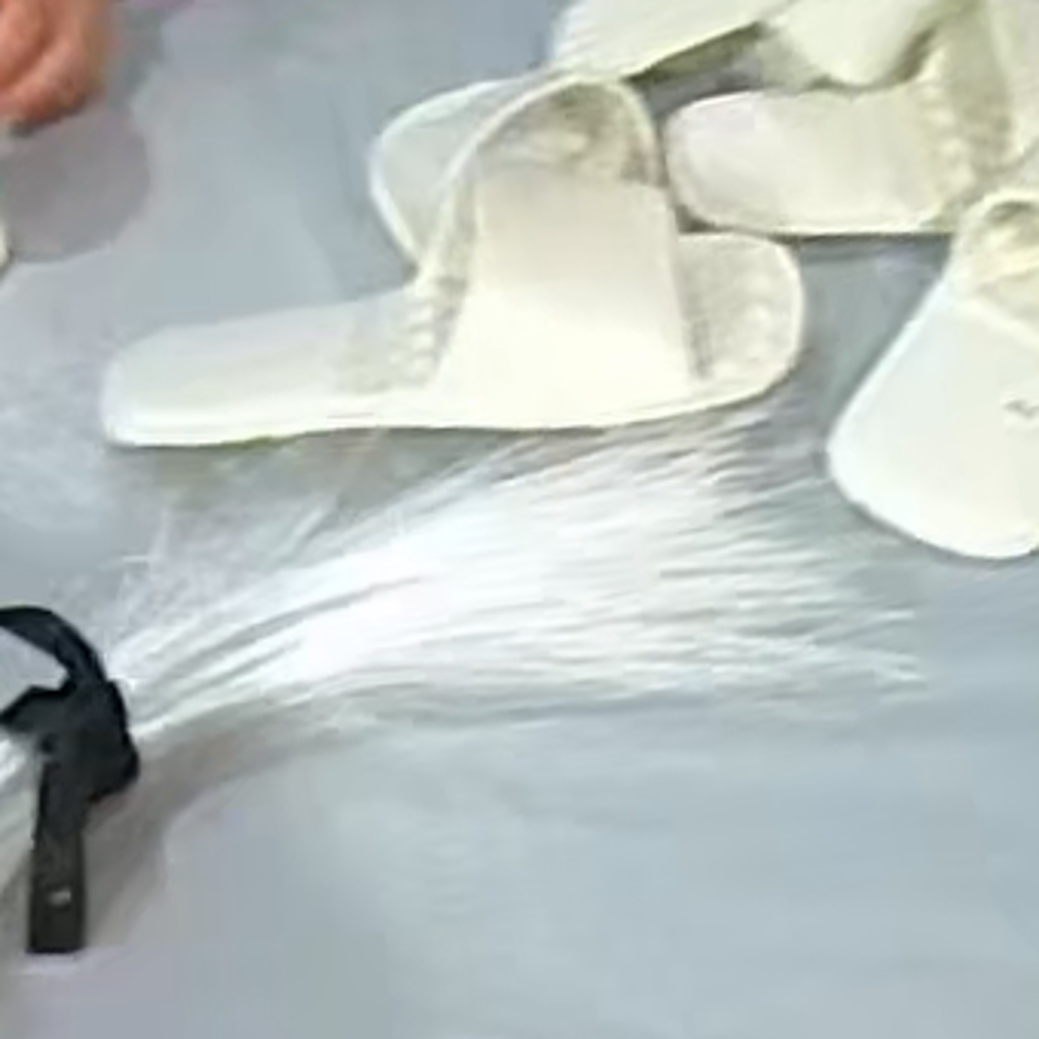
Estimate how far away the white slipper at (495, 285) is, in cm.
66.1
